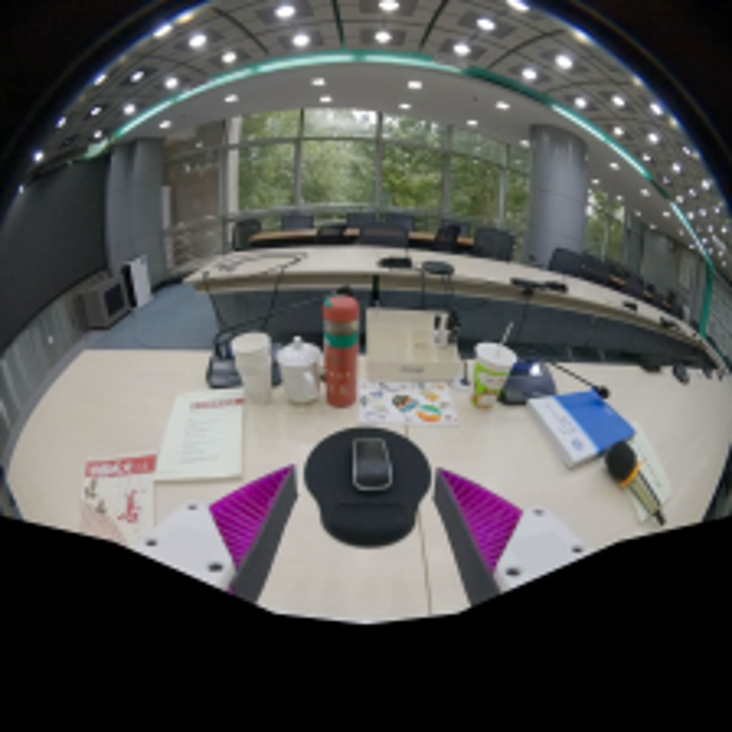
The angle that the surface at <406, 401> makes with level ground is 1 degree.
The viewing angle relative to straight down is 57 degrees.
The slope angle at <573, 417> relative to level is 1 degree.
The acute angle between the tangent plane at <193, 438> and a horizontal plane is 1 degree.
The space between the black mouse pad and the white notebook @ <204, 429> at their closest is 0.11 m.
